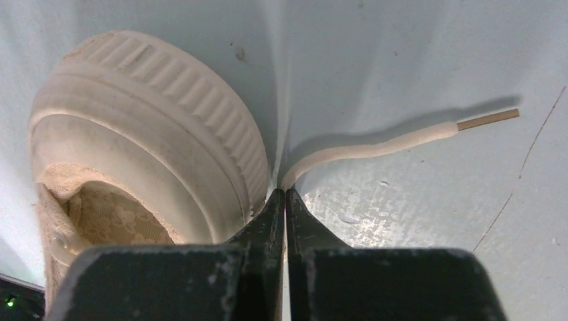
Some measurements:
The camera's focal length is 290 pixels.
> Tell me the distance from the camera to the spot at pixel x=242, y=223. Answer in inches. Just the number.
4.7
> 4 inches — is the spot at pixel x=309, y=166 closer than that to the camera?
No.
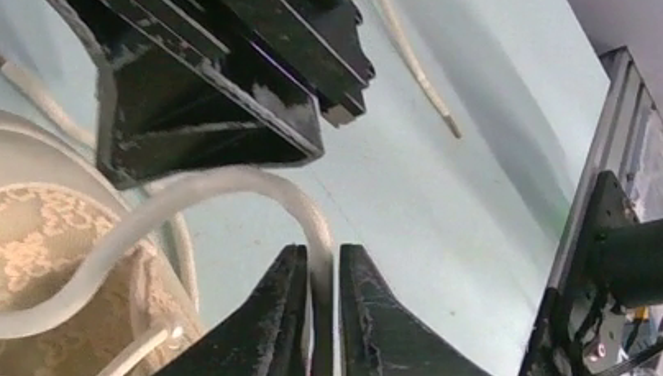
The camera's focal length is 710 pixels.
> Tell me the distance from the camera to the spot at pixel x=539, y=199. Answer in inches. Just the number.
20.6
> 33 inches — is the spot at pixel x=650, y=329 closer than that to the camera?
Yes.
